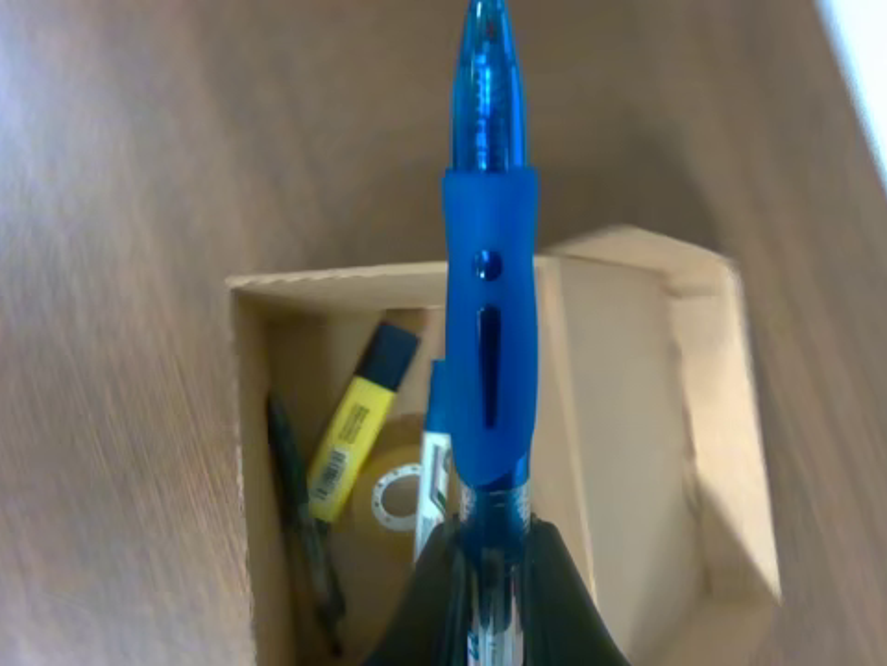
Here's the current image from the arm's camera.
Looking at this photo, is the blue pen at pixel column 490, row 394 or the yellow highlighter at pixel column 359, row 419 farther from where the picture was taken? yellow highlighter
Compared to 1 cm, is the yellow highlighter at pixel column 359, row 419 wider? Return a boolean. true
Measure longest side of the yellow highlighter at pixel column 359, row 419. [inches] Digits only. 4.2
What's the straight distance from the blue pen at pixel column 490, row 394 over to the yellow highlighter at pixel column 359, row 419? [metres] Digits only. 0.255
